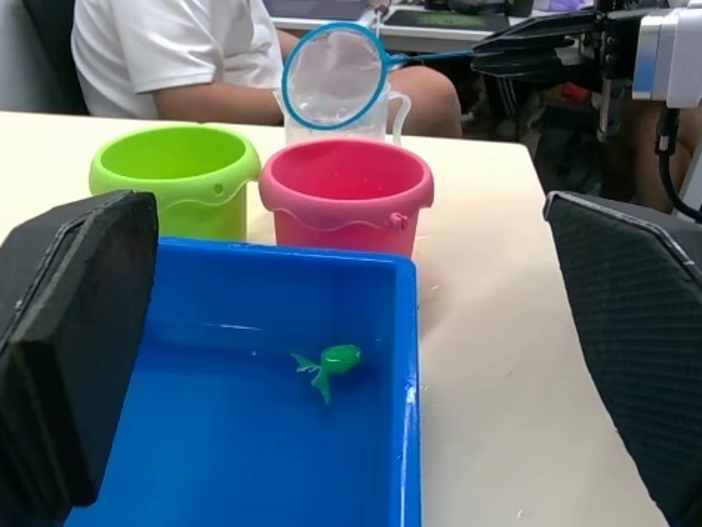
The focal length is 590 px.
> Work out how far the person at 208,17 is from the camera's viewpoint.
A) 1601 millimetres
B) 874 millimetres
C) 261 millimetres
D) 478 millimetres
B) 874 millimetres
> If I'm looking through this camera, how far away is the surface at 202,89?
A) 1532 millimetres
B) 838 millimetres
B) 838 millimetres
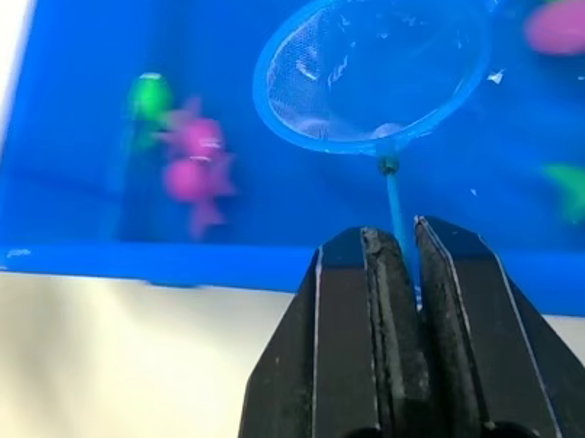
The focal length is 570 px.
> Work out how far the surface at 232,195 is from the camera's viewpoint.
A) 229 millimetres
B) 370 millimetres
A) 229 millimetres
> If I'm looking through this camera, how far away is the surface at 568,224?
A) 149 millimetres
B) 95 millimetres
A) 149 millimetres
